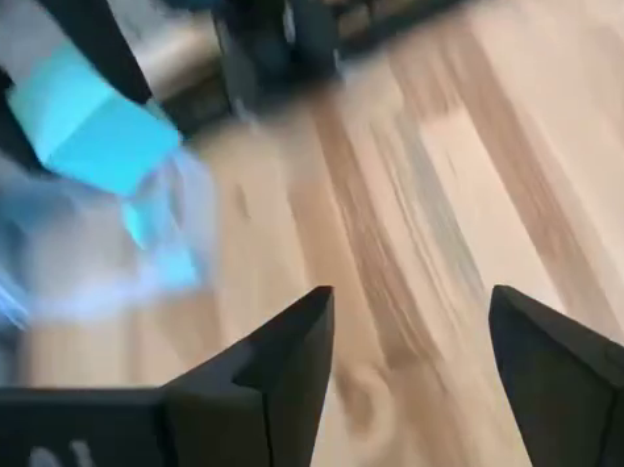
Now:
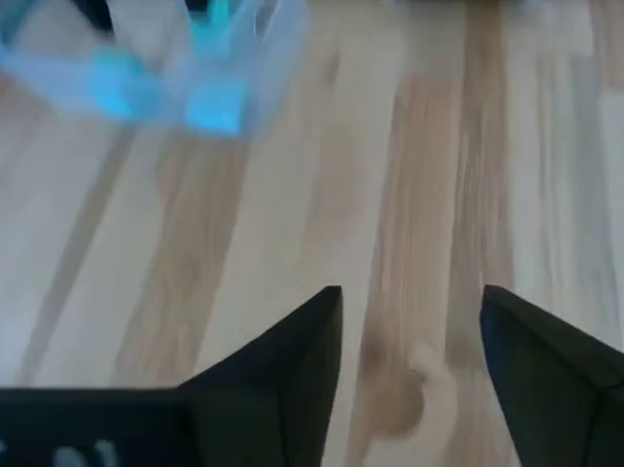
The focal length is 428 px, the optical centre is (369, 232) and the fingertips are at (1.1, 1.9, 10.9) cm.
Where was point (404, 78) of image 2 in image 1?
[290, 188]
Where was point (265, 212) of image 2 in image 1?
[240, 328]
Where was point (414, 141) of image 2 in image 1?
[313, 229]
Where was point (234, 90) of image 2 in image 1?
[184, 253]
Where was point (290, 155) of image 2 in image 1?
[239, 281]
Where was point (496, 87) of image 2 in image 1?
[349, 157]
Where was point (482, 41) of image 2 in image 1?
[329, 127]
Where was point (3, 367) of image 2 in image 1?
out of view
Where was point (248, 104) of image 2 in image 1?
[196, 259]
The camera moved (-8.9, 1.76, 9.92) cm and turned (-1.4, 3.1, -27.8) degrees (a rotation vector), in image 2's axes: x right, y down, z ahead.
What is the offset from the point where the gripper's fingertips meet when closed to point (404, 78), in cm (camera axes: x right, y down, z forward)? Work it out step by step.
Same point in image 1: (290, 188)
Lens distortion: small
Without the rotation = (290, 188) rotated by (1.4, -3.1, 27.8) degrees = (299, 140)
Disparity in x = 299 - 404 = -105 px
Pixels from centre = 299 - 369 = -70 px
Depth = (focal length × move right - pixels from centre × move ahead) / disparity = (428 × (-8.9) - (-70) × 9.92) / (-105) = (-3809.2 - (-694.4)) / (-105) = -3114.8 / (-105) = 29.7 cm
Right of the camera = (x - centre x) × depth / focal length = (404 - 369) × 29.7 / 428 = 2.4 cm
Down from the camera = (y - centre y) × depth / focal length = (78 - 232) × 29.7 / 428 = -10.7 cm
From the fingertips = (right, down, depth) - fingertips = (2.4, -10.7, 29.7) - (1.1, 1.9, 10.9) = (1.3, -12.6, 18.8) cm
If I closed now, would that point be between the fingertips? no
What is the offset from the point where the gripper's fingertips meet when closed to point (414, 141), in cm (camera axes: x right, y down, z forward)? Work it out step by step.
Same point in image 1: (313, 229)
Lens distortion: small
Without the rotation = (313, 229) rotated by (1.4, -3.1, 27.8) degrees = (301, 187)
Disparity in x = 301 - 414 = -113 px
Pixels from centre = 301 - 369 = -68 px
Depth = (focal length × move right - pixels from centre × move ahead) / disparity = (428 × (-8.9) - (-68) × 9.92) / (-113) = (-3809.2 - (-674.56)) / (-113) = -3134.64 / (-113) = 27.7 cm
Right of the camera = (x - centre x) × depth / focal length = (414 - 369) × 27.7 / 428 = 2.9 cm
Down from the camera = (y - centre y) × depth / focal length = (141 - 232) × 27.7 / 428 = -5.9 cm
From the fingertips = (right, down, depth) - fingertips = (2.9, -5.9, 27.7) - (1.1, 1.9, 10.9) = (1.8, -7.8, 16.8) cm
If I closed now, would that point be between the fingertips? no
